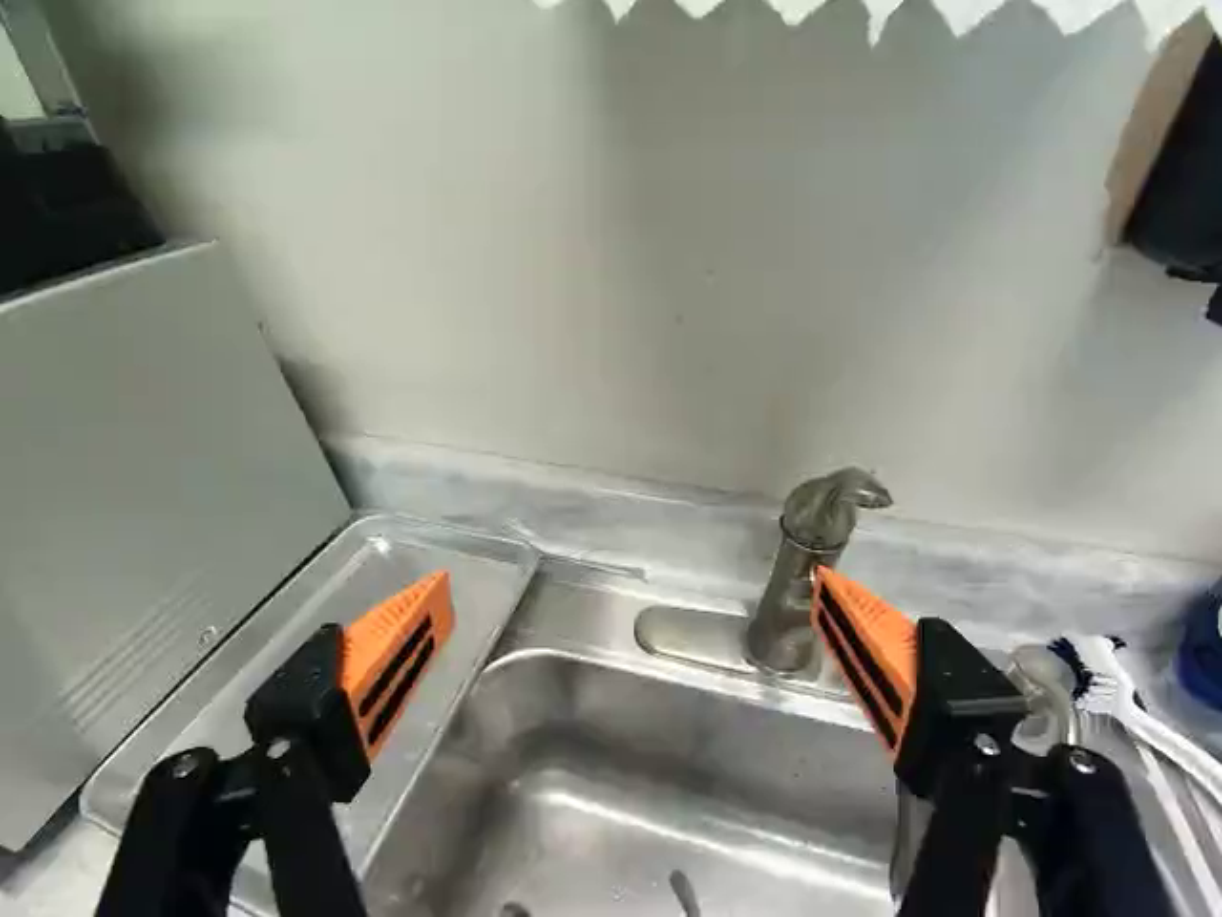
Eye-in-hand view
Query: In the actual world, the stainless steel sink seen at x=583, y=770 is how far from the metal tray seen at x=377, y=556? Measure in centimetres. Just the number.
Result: 32.9
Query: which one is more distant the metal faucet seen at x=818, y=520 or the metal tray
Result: metal tray
